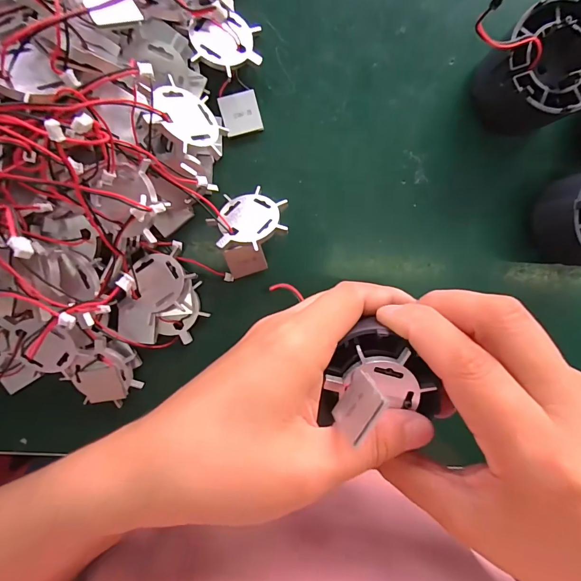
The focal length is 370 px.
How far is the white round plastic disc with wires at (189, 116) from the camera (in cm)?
17.0
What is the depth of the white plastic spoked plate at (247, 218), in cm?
19.1
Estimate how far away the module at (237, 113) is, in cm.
19.9
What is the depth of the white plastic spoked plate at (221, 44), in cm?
18.8
